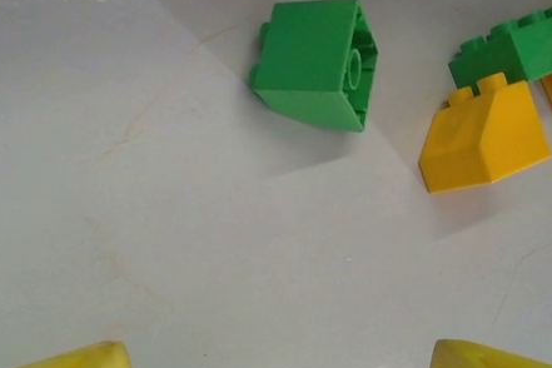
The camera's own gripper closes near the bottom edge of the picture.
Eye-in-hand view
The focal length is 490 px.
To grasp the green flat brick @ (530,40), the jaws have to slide right.
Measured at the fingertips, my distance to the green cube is 3.5 inches.
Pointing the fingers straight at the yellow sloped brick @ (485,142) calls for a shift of 2.7 inches to the right and 0.6 inches up.
